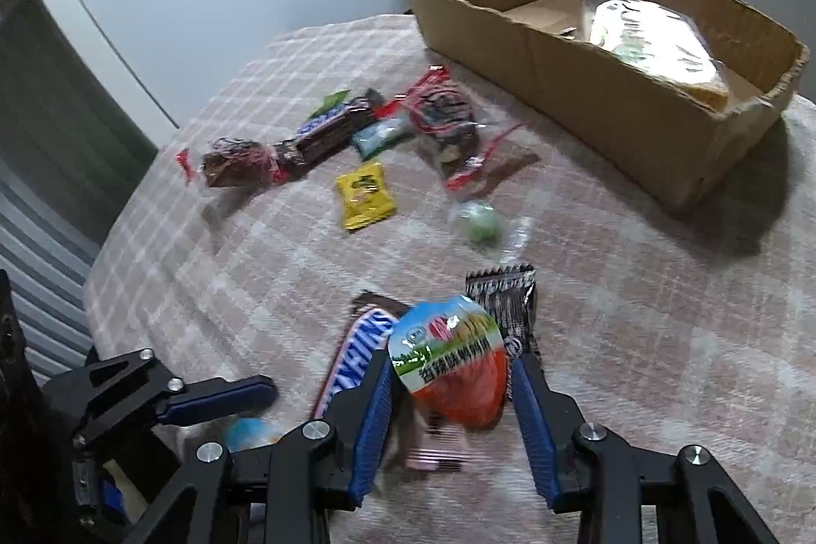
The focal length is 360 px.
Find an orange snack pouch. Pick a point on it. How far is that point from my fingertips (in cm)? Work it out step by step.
Where the fingertips would meet: at (452, 370), depth ≈ 12.9 cm
Orange snack pouch: at (450, 369), depth ≈ 11.4 cm
Ahead = object depth - fingertip depth = 11.4 - 12.9 = -1.5 cm
Right of the fingertips ≈ -0.1 cm
Down from the fingertips ≈ -0.5 cm
Total distance = √(ahead² + right² + down²) = √((-1.5)² + (-0.1)² + (-0.5)²) = 1.6 cm
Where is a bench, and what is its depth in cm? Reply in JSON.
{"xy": [712, 369], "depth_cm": 11.1}
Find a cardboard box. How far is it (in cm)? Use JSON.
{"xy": [612, 93], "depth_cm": 12.9}
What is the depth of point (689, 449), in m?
0.066
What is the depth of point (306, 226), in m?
0.195
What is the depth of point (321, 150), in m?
0.218
